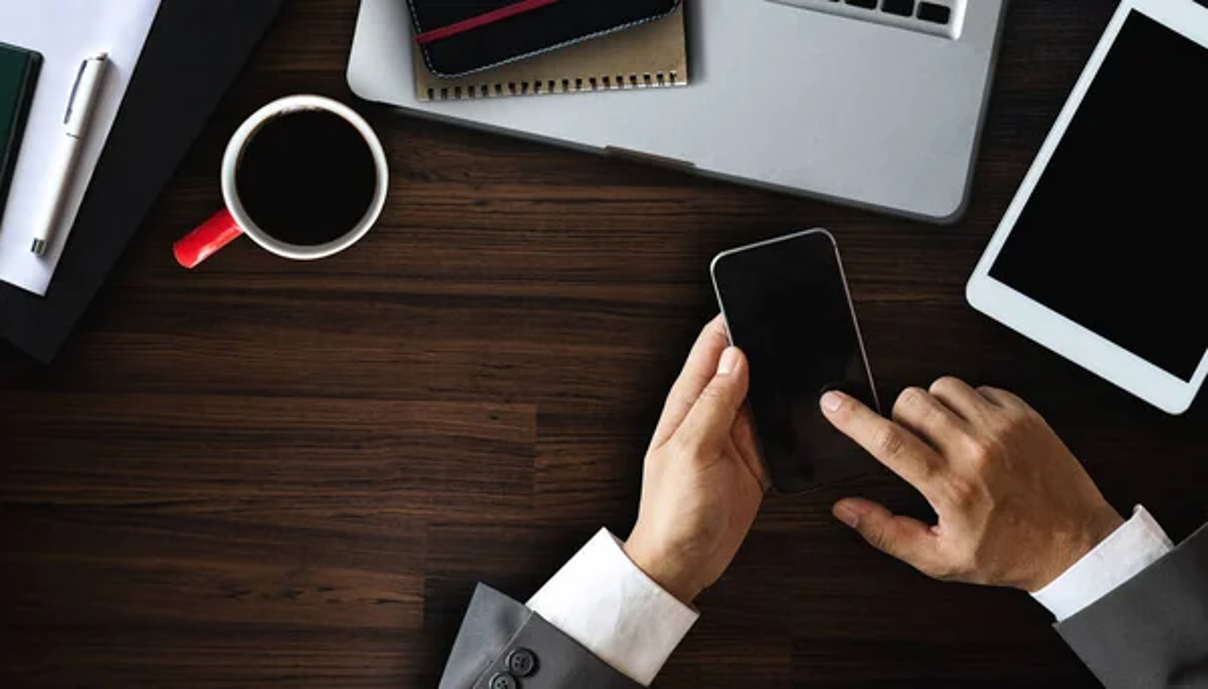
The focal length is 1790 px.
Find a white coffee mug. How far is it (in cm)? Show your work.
Location: (240, 216)
Edges: (176, 256), (373, 131)
Size in the image = sqrt((373 - 176)**2 + (256 - 131)**2) = 233 px
Physical size ~ 12.6 cm
Distance from the camera = focal length * physical size / size in the image = 1790 * 12.6 / 233 = 96.8 cm
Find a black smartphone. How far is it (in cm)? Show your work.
Location: (796, 353)
Edges: (776, 240), (820, 484)
Size in the image = sqrt((820 - 776)**2 + (484 - 240)**2) = 248 px
Physical size ~ 13.8 cm
Distance from the camera = focal length * physical size / size in the image = 1790 * 13.8 / 248 = 99.6 cm
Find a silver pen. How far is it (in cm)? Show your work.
Location: (71, 146)
Edges: (39, 254), (99, 55)
Size in the image = sqrt((99 - 39)**2 + (254 - 55)**2) = 208 px
Physical size ~ 11.3 cm
Distance from the camera = focal length * physical size / size in the image = 1790 * 11.3 / 208 = 97.2 cm
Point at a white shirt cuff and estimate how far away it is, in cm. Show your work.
Location: (1106, 567)
Edges: (1045, 607), (1160, 526)
Size in the image = sqrt((1160 - 1045)**2 + (607 - 526)**2) = 141 px
Physical size ~ 7.9 cm
Distance from the camera = focal length * physical size / size in the image = 1790 * 7.9 / 141 = 100.3 cm
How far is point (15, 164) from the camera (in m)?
0.980
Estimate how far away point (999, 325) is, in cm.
101.5
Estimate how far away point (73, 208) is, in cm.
98.3
